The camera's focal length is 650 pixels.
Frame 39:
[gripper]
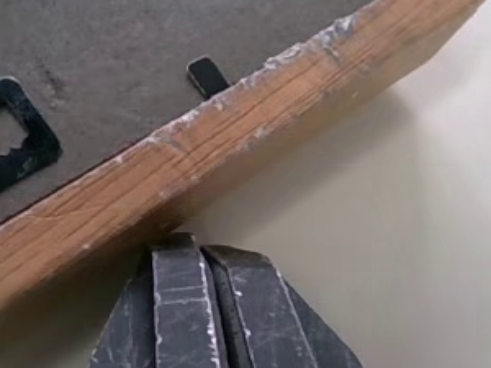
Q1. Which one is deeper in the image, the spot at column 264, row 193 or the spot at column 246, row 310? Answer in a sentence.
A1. Of the two, the spot at column 246, row 310 and the spot at column 264, row 193, the farther is the spot at column 264, row 193.

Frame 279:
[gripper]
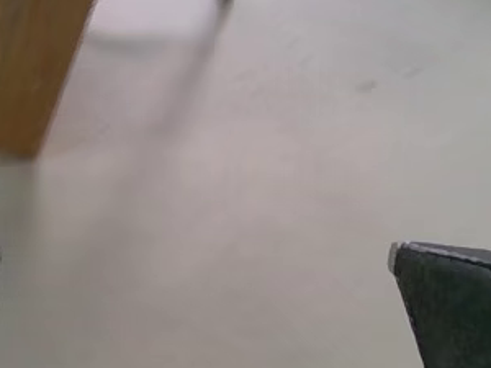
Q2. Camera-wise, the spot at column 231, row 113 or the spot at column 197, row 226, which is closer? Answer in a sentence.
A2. Of the spot at column 197, row 226 and the spot at column 231, row 113, the one nearer the lens is the spot at column 197, row 226.

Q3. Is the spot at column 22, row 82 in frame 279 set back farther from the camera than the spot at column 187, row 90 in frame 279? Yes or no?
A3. No

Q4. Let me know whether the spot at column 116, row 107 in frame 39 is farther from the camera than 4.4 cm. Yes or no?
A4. Yes

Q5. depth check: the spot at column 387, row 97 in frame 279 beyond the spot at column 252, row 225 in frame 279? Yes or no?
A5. Yes

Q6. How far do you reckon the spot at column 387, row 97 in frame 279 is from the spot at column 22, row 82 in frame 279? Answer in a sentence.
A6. The segment joining the spot at column 387, row 97 in frame 279 and the spot at column 22, row 82 in frame 279 has a length of 12.7 cm.

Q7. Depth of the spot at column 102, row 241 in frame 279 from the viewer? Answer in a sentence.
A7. The spot at column 102, row 241 in frame 279 lies at roughly 17.8 cm from the camera.

